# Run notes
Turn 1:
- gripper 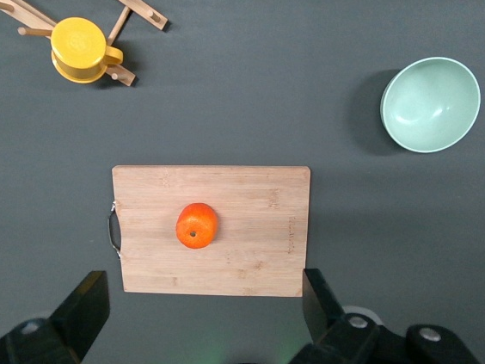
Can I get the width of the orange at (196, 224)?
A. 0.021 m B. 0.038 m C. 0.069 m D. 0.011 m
C.

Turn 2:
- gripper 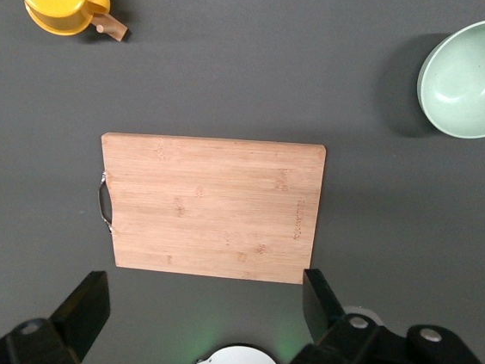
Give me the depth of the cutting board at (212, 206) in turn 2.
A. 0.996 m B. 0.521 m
B.

